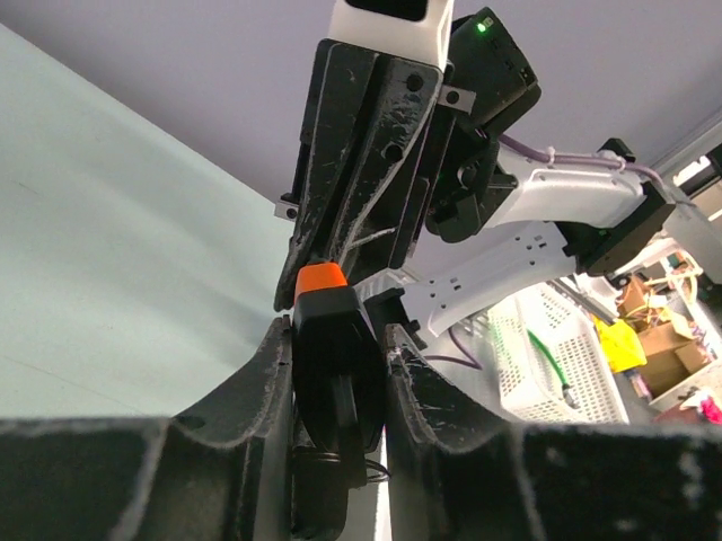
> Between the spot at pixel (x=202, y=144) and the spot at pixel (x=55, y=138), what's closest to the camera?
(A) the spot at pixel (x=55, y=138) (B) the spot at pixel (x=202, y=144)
A
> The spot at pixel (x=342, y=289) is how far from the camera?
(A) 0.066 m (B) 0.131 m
B
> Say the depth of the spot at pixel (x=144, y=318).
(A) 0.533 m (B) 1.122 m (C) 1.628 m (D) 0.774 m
A
